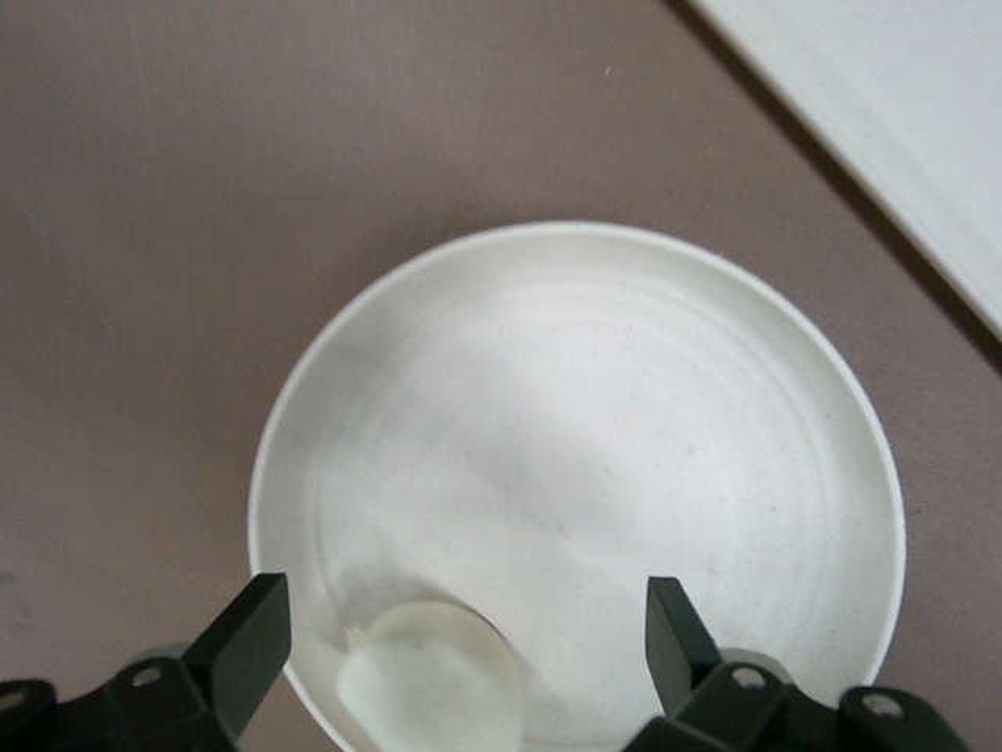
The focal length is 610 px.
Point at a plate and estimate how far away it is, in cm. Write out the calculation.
Pixel: (558, 414)
Edge pixels: (252, 488), (897, 484)
Apparent size = √((897 − 252)² + (488 − 484)²) = 645 px
True size ≈ 19.9 cm
Depth = focal length × true size ÷ apparent size = 610 × 19.9 ÷ 645 = 18.8 cm
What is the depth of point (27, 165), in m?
0.212
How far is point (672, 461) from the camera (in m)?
0.199
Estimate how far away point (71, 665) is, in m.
0.234
